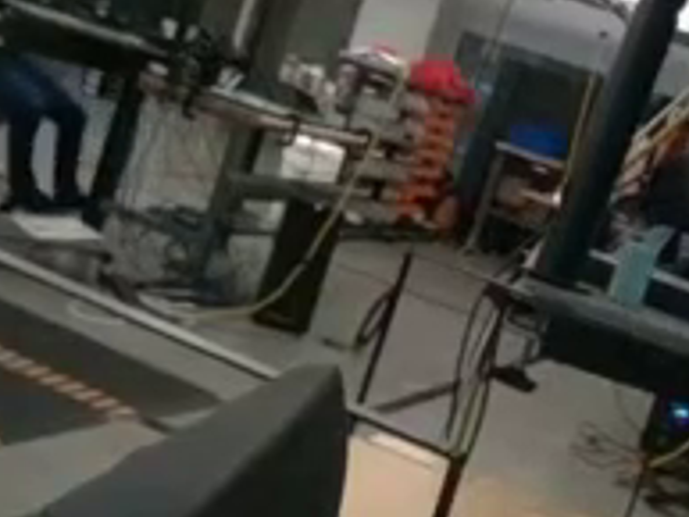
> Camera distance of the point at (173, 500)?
~8 cm.
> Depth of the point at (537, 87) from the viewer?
~412 cm.
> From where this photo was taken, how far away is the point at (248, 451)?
~9 cm.
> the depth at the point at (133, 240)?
~365 cm.
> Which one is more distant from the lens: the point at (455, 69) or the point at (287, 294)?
The point at (455, 69).
